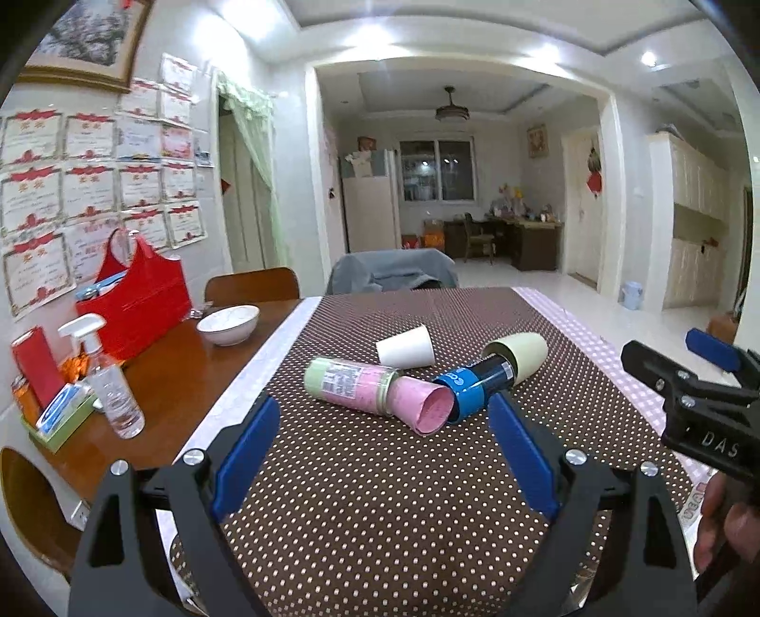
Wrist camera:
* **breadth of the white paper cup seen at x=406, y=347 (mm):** 60
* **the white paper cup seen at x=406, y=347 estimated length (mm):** 89
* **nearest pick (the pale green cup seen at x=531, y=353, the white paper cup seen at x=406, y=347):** pale green cup
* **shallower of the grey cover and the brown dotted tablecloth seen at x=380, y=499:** brown dotted tablecloth
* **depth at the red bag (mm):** 618
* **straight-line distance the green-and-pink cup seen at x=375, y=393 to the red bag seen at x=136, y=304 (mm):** 754
